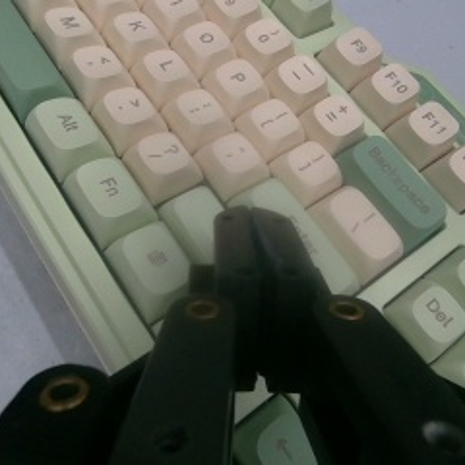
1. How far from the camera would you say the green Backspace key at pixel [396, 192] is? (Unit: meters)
0.126 meters
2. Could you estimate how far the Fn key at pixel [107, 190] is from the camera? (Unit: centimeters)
11.0 centimeters
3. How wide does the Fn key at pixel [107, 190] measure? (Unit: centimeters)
1.7 centimeters
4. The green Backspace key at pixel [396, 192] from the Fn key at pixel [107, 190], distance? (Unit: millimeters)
84 millimeters
